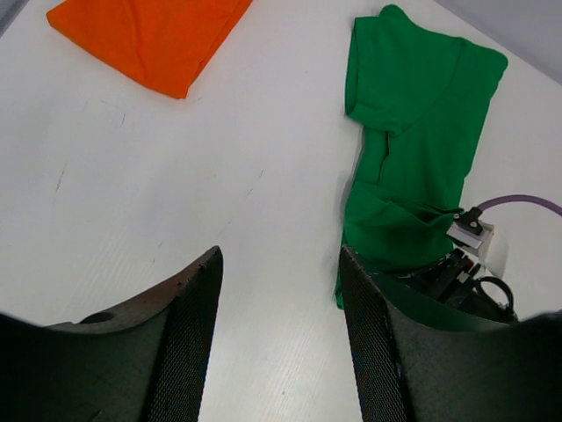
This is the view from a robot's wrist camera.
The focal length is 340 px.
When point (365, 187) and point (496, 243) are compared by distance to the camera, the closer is point (496, 243).
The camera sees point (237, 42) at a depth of 43 cm.
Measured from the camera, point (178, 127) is 40 cm away.
